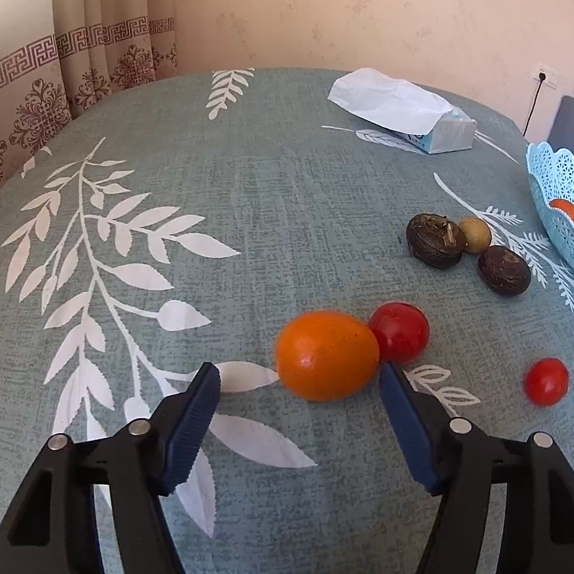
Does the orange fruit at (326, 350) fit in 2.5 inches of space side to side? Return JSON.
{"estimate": true}

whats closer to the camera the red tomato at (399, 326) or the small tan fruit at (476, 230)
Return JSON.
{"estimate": "red tomato"}

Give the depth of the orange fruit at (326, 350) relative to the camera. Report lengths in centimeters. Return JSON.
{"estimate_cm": 10.8}

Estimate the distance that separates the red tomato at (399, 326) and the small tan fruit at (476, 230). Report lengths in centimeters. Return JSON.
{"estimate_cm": 10.3}

